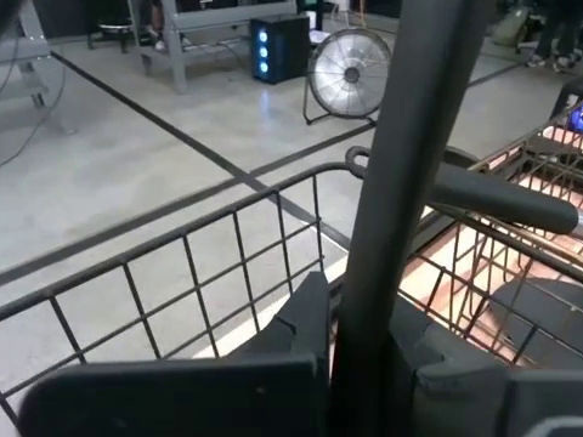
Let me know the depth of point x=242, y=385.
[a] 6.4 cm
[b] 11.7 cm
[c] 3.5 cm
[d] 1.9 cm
[c]
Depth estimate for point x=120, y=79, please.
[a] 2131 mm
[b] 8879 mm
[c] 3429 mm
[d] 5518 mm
[c]
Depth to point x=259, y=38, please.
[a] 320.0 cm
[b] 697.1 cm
[a]
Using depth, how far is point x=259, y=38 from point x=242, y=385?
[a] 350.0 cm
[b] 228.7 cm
[a]
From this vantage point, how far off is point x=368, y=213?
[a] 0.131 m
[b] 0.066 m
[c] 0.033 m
[b]
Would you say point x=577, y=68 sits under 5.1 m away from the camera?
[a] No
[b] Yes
[b]
